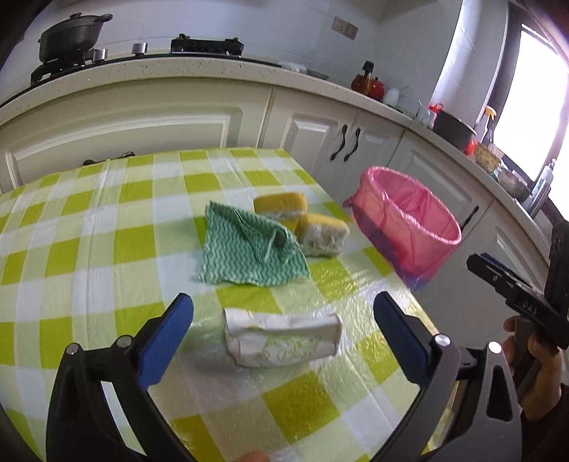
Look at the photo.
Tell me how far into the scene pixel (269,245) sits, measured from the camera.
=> about 24cm
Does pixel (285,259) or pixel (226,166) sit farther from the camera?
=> pixel (226,166)
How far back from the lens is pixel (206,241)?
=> about 24cm
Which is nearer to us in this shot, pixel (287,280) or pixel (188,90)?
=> pixel (287,280)
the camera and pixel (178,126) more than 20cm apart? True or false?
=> true
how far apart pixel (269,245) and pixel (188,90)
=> about 35cm
